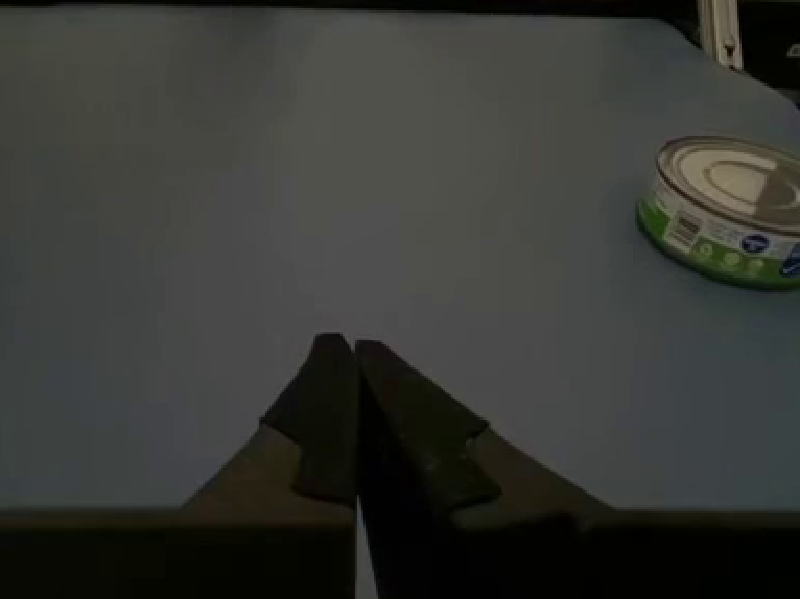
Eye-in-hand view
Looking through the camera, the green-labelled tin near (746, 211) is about 290 mm away.
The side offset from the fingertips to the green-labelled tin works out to 181 mm to the right.
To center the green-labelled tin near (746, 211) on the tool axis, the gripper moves 181 mm to the right and 25 mm down.
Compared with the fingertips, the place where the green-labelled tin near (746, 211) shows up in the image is higher.
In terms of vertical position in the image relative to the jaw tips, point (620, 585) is further down.
